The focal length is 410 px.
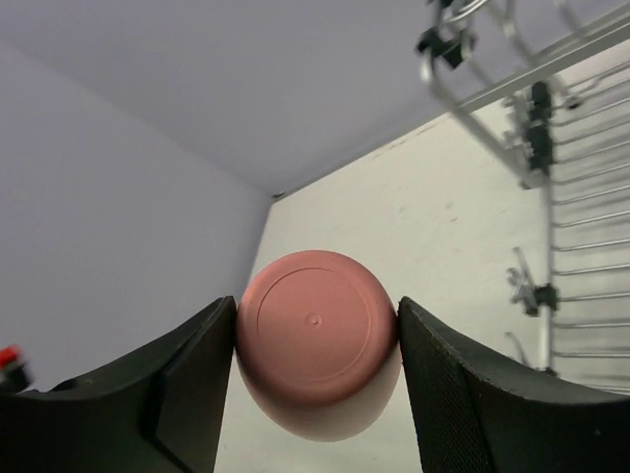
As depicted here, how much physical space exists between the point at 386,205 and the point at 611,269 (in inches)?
13.83

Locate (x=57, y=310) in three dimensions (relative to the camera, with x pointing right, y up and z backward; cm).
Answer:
(-48.3, -14.0, -76.5)

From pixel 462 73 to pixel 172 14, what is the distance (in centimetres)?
46.6

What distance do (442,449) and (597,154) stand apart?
449mm

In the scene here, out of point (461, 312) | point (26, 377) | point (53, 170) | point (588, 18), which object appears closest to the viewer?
point (26, 377)

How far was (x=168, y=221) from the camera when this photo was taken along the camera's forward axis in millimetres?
930

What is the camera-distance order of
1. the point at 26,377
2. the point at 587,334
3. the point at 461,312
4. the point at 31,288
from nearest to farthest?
the point at 26,377 → the point at 587,334 → the point at 461,312 → the point at 31,288

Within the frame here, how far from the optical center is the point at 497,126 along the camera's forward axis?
1.809 ft

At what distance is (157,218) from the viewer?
918 millimetres

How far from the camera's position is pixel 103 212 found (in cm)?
85.2

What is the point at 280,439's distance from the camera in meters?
0.626

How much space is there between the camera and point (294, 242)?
87.3cm

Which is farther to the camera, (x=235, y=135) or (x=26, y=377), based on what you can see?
(x=235, y=135)

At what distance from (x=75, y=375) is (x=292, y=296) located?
800mm

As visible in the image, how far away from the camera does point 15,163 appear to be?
77.5 cm

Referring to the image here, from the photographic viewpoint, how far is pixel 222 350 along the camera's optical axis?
11.1 cm

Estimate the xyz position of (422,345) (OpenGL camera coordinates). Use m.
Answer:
(0.027, -0.027, -0.102)

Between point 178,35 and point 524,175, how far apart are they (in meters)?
0.605

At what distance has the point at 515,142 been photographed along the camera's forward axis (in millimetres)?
353

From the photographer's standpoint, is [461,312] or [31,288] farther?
[31,288]

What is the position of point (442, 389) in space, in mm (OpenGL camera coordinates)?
(27, -32, -85)

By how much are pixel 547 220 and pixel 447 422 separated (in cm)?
33.2

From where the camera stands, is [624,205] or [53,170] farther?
[53,170]
